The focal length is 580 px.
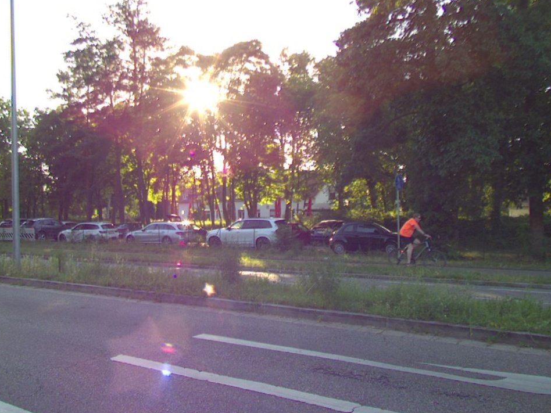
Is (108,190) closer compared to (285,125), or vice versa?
(285,125)

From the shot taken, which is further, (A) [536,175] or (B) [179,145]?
(B) [179,145]

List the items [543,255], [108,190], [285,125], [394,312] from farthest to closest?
1. [108,190]
2. [285,125]
3. [543,255]
4. [394,312]

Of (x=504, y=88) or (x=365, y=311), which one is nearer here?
(x=365, y=311)

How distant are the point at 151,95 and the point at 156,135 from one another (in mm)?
3102

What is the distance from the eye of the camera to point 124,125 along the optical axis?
4728 cm

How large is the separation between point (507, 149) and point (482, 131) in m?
1.96

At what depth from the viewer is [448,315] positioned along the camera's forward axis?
25.4ft

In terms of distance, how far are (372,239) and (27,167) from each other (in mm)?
40549

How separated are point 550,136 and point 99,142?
109 feet

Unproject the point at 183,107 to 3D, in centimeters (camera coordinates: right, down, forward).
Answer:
(-722, -753, 4509)

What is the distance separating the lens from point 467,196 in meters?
24.5

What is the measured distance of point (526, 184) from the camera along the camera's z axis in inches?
889

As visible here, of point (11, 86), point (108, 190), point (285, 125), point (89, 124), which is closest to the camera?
point (11, 86)

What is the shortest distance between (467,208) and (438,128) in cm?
366

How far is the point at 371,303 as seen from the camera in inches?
338

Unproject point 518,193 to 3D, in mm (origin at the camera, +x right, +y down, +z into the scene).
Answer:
(8948, -471, 23715)

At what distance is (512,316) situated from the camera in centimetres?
751

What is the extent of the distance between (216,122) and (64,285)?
127ft

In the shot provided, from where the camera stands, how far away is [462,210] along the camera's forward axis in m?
24.5

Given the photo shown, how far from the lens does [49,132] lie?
56.0 m

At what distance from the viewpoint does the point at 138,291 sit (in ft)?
33.4

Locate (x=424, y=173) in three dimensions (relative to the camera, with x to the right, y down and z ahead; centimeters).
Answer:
(596, -132, 2516)
